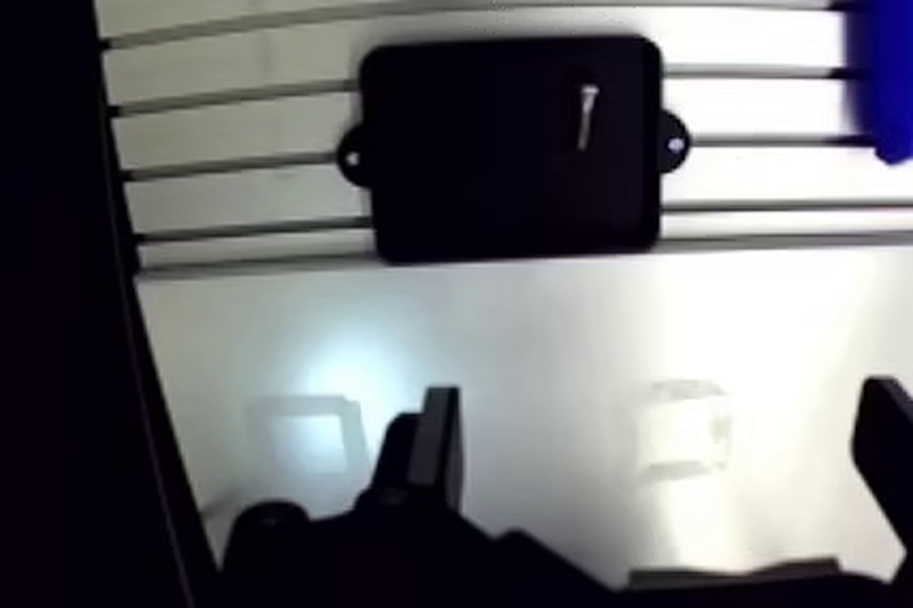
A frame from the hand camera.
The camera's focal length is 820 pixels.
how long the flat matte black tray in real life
The longest measurement of the flat matte black tray is around 24.4 cm.

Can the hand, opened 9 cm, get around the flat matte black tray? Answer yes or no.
no

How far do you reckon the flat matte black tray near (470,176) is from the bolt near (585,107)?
As the crow flies, the flat matte black tray to the bolt is 9.1 cm.

